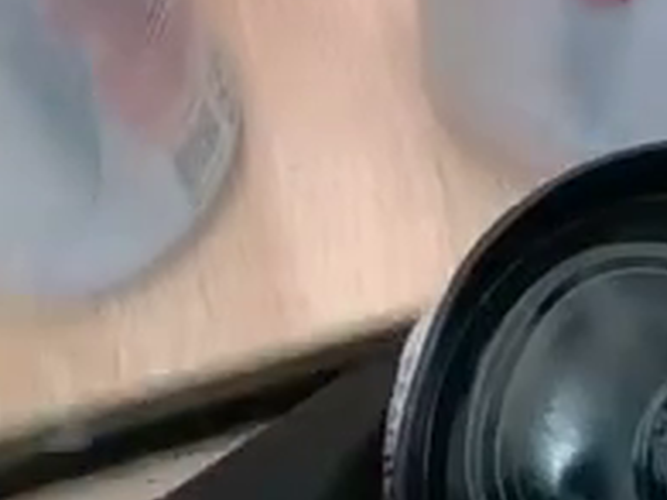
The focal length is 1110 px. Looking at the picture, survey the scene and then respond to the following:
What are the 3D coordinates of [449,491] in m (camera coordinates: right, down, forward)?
(0.009, 0.019, 0.088)

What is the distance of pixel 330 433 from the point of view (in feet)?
0.29

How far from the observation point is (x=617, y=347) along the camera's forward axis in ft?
0.29

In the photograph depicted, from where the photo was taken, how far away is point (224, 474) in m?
0.08

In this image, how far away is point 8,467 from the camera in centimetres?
21.7

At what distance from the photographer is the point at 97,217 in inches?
6.95

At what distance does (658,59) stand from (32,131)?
84 mm

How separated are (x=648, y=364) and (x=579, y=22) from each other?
0.245ft

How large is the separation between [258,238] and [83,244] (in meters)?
0.04

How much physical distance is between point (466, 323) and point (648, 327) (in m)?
0.01

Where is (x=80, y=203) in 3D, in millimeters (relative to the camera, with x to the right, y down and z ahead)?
(-34, -7, 171)

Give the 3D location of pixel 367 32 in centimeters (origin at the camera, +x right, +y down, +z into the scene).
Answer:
(0.8, -4.3, 22.4)

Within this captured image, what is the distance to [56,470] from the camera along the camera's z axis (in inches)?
9.55

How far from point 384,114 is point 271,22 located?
0.099 ft

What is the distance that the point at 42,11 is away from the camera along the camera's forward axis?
0.13 meters

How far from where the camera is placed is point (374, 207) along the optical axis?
0.695 feet

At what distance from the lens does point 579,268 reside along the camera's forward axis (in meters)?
0.09

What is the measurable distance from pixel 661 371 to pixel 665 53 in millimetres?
78
